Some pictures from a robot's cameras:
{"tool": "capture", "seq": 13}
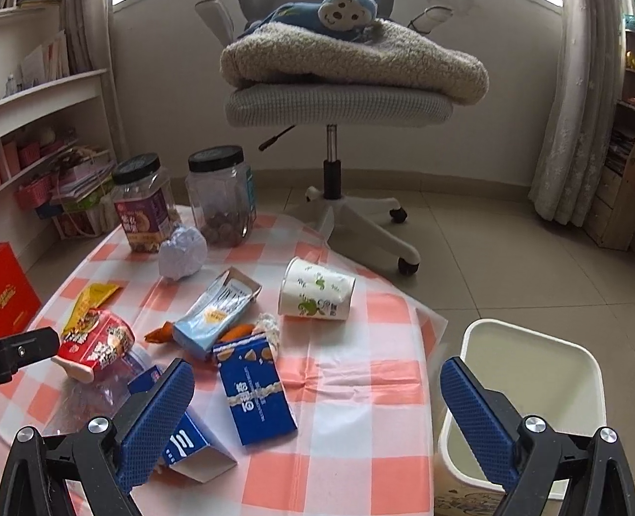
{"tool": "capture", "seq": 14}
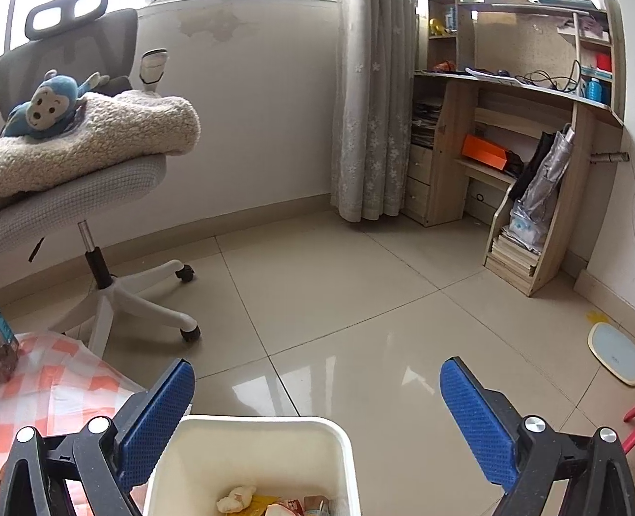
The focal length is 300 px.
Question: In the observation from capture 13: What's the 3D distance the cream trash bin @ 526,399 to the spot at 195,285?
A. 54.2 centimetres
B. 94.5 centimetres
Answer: A

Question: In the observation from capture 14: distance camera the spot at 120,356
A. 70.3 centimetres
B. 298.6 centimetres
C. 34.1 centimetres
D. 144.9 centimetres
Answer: A

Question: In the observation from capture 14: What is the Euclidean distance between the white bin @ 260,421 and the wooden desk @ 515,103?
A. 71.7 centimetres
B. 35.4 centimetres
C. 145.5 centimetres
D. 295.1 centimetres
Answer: C

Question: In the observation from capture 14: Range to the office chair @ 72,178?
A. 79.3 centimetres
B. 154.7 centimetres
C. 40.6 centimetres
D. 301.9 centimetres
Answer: C

